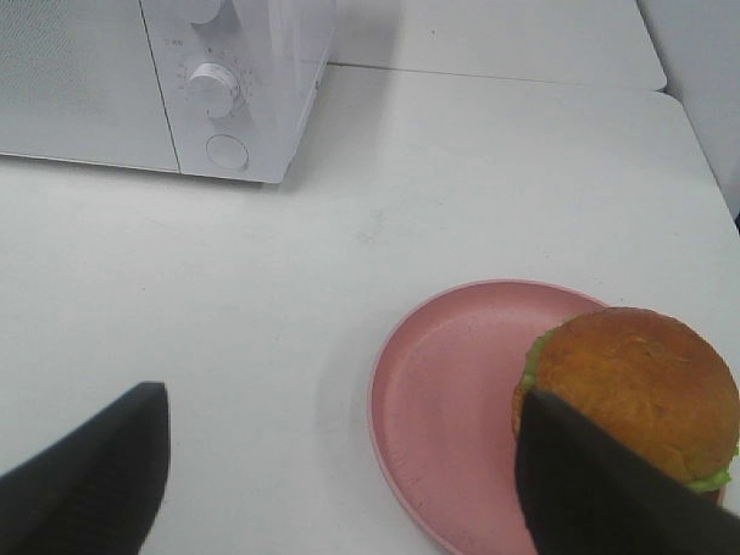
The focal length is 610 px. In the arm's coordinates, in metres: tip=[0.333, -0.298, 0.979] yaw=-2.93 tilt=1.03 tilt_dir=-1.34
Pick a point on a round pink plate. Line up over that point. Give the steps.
Round pink plate: at (446, 415)
Where the gripper would land: below the image
Error right in the image ≈ 0.061 m
Error up in the image ≈ 0.115 m
Image right, in the arm's axes = (cos(yaw), sin(yaw)) = (cos(-2.93), sin(-2.93)) = (-0.978, -0.210)
Image up, in the arm's axes = (-sin(yaw), cos(yaw)) = (0.210, -0.978)
Move = error right × image right + error up × image up = 0.061 × (-0.978, -0.210) + 0.115 × (0.210, -0.978) = (-0.036, -0.125) m
Goal = tip + move = (0.333, -0.298) + (-0.036, -0.125) = (0.297, -0.423) m
Distance to move = √((-0.036)² + (-0.125)²) = 0.130 m
Lined up before moving (within 0.02 m)? 0.130 ≥ 0.02, so no
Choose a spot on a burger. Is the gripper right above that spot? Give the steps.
Burger: at (639, 387)
Where the gripper would land: below the image
Error right in the image ≈ 0.141 m
Error up in the image ≈ 0.088 m
Image right, in the arm's axes = (cos(yaw), sin(yaw)) = (cos(-2.93), sin(-2.93)) = (-0.978, -0.210)
Image up, in the arm's axes = (-sin(yaw), cos(yaw)) = (0.210, -0.978)
Move = error right × image right + error up × image up = 0.141 × (-0.978, -0.210) + 0.088 × (0.210, -0.978) = (-0.119, -0.116) m
Goal = tip + move = (0.333, -0.298) + (-0.119, -0.116) = (0.214, -0.414) m
Distance to move = √((-0.119)² + (-0.116)²) = 0.166 m
Lined up (within 0.02 m)? 0.166 ≥ 0.02, so no
